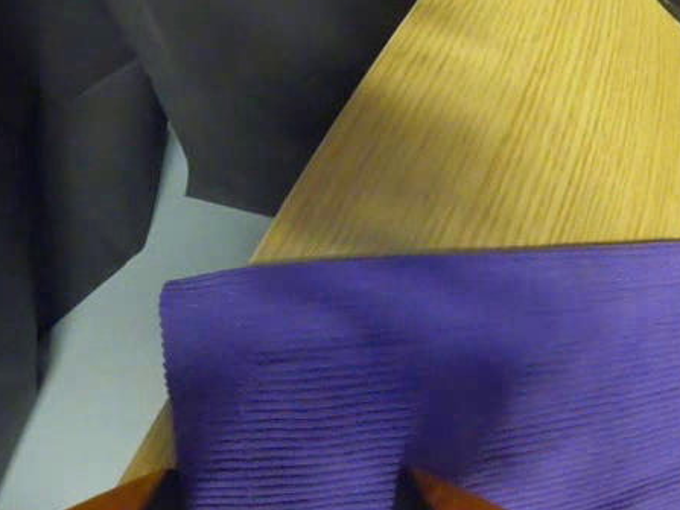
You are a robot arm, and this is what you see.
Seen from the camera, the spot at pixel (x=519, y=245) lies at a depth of 15.4 centimetres.
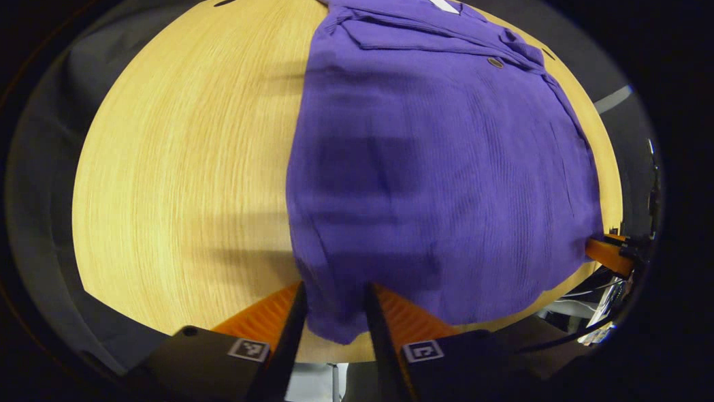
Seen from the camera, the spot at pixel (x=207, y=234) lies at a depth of 12.9 centimetres.
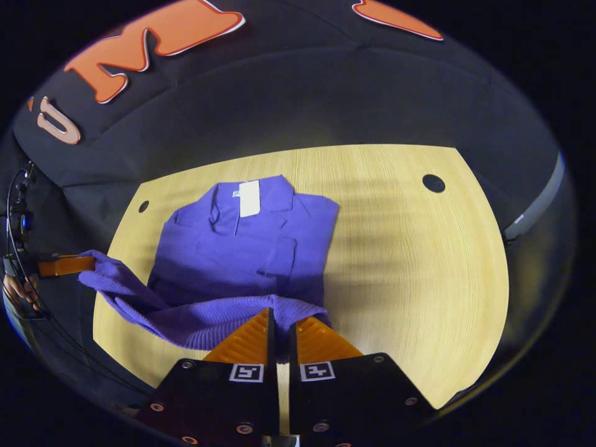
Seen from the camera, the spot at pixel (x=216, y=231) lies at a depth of 39.0 centimetres.
